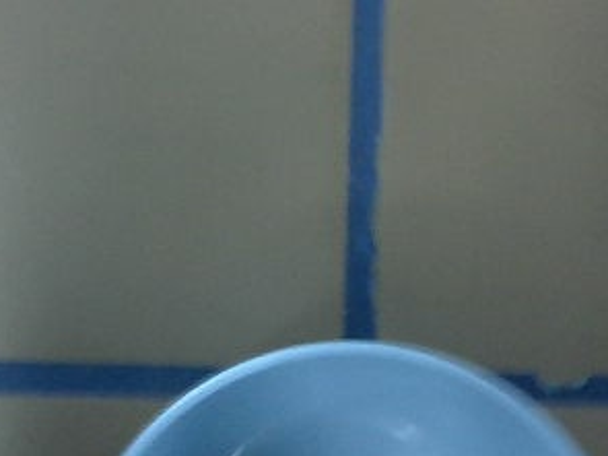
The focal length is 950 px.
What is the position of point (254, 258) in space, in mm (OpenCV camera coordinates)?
(-15, 9, 296)

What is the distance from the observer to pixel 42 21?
288mm

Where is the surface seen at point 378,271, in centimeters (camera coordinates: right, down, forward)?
(2.3, 1.3, 29.7)

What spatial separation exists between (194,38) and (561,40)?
0.376 feet

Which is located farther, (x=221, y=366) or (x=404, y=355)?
(x=221, y=366)

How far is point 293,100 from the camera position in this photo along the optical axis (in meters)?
0.293

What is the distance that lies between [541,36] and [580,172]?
0.146ft

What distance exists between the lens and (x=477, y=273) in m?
0.299

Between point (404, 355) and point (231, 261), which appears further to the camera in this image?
point (231, 261)

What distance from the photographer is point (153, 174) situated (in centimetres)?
29.3

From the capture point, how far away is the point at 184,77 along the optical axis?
0.954 ft

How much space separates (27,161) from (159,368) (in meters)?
0.075

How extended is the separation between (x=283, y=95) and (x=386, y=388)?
0.307 feet

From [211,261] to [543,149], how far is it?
0.109 meters

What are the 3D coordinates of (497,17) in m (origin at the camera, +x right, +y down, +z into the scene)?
(0.061, -0.066, 0.293)

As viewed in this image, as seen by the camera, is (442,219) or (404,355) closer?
(404,355)

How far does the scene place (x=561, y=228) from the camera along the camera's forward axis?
0.980ft

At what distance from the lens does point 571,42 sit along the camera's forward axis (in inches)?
11.60

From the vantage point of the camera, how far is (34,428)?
29.7cm

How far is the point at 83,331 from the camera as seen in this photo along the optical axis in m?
0.295

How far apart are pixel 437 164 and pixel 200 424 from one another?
10.6 cm
